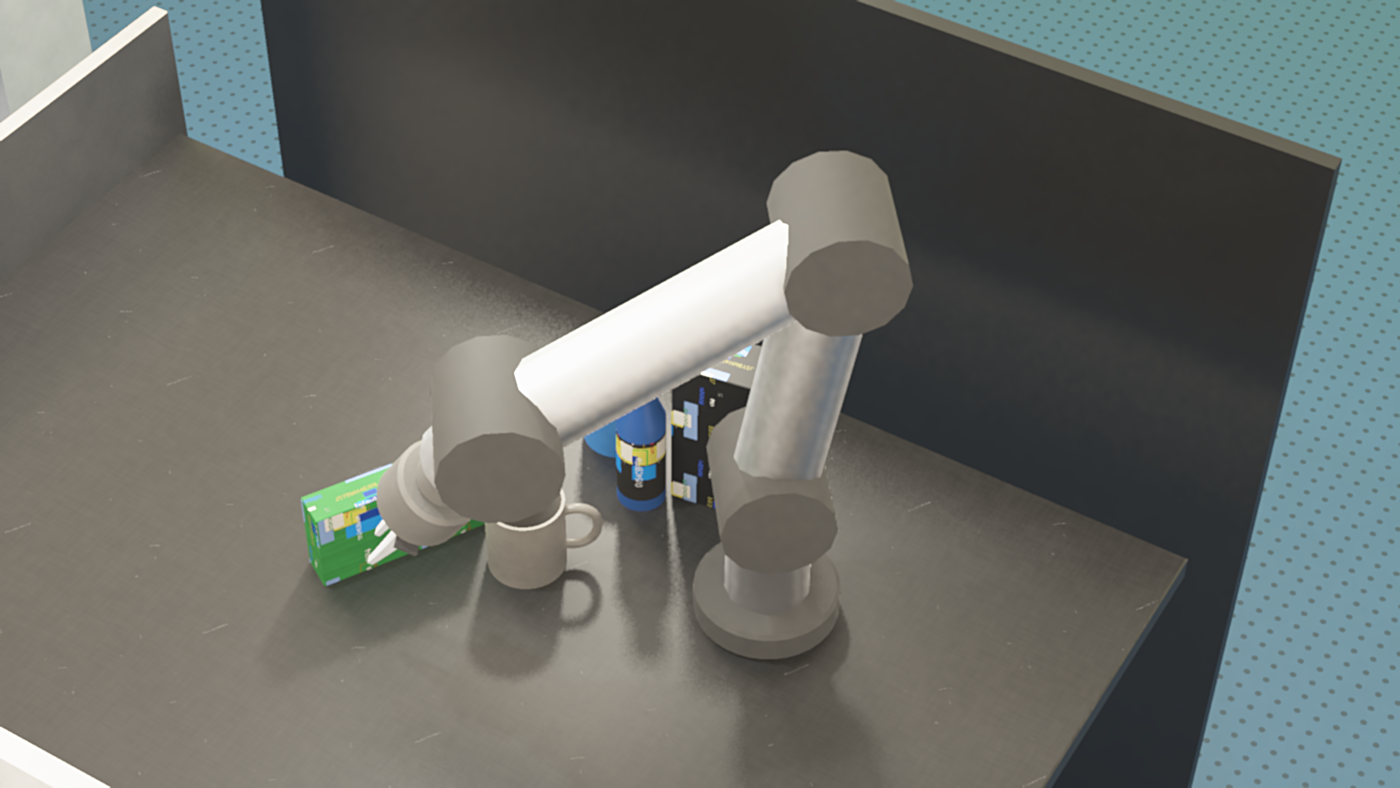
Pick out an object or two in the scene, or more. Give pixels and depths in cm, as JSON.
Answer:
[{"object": "mug", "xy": [536, 545], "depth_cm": 247.9}]

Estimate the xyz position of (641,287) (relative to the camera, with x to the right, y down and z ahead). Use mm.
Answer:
(-71, -128, 3056)

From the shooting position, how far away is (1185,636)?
114.89 inches

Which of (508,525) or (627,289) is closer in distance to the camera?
(508,525)

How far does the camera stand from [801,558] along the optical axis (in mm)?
2375

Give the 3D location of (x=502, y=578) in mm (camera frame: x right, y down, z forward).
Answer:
(-196, 183, 2520)

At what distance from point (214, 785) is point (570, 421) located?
1.708 feet

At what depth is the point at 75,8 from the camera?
13.838ft

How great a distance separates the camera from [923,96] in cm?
263.0

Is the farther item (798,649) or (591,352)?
(798,649)

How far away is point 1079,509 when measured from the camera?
288.4cm

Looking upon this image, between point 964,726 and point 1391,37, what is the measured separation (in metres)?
2.47

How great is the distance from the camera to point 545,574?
2.51 meters

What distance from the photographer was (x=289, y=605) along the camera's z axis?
2.50m

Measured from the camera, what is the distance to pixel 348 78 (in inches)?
122.50

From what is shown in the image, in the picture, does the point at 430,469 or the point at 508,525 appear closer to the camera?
the point at 430,469

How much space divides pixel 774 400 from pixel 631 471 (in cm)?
33.1

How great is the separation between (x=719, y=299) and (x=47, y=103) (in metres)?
1.02
